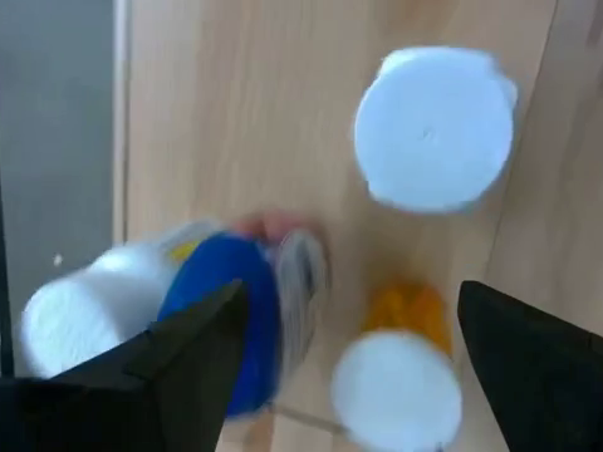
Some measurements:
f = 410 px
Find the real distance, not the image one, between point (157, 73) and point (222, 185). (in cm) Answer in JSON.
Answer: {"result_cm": 7.4}
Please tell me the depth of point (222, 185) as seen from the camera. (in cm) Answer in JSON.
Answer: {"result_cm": 24.5}
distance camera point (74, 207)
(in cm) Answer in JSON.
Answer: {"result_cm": 106.3}
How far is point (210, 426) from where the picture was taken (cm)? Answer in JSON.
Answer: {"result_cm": 7.9}
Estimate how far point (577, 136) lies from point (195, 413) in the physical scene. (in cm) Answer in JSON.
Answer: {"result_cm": 20.4}
